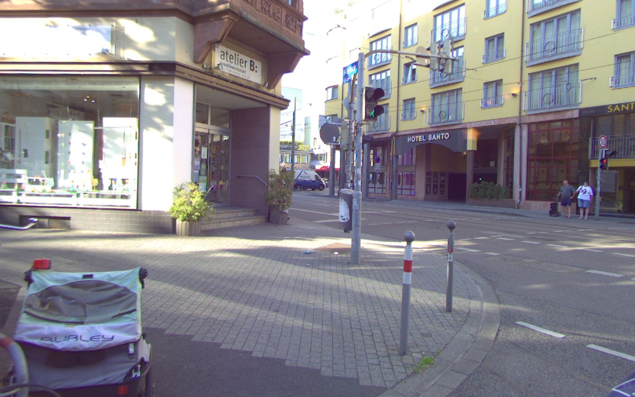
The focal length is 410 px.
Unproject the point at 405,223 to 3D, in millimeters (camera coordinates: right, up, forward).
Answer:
(3049, -815, 14731)

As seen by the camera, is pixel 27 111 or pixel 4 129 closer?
pixel 4 129

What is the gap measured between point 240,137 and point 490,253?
7.17 metres

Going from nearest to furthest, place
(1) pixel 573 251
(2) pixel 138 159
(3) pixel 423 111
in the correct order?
1. (2) pixel 138 159
2. (1) pixel 573 251
3. (3) pixel 423 111

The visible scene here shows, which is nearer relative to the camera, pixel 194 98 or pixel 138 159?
pixel 138 159

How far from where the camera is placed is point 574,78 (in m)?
22.5

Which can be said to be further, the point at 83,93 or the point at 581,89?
the point at 581,89

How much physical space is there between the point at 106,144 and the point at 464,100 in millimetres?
23971

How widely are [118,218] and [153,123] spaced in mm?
2072

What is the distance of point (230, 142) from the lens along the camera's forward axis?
1203 cm

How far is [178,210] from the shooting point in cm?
845

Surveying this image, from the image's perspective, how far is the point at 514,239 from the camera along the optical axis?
11.1 m

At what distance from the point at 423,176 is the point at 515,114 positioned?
34.5 feet

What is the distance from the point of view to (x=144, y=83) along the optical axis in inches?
330

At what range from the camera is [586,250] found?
30.5ft

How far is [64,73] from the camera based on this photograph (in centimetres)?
834

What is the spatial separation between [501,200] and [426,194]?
894 centimetres

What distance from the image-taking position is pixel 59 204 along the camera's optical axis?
8454mm

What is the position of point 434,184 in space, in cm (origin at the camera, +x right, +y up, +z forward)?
(967, 110, 3491)

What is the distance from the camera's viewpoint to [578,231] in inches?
522

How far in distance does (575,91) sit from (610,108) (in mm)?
2162

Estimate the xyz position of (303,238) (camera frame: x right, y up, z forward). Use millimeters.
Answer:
(-319, -840, 9096)

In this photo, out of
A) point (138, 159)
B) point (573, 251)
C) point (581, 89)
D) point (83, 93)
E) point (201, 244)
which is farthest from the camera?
point (581, 89)
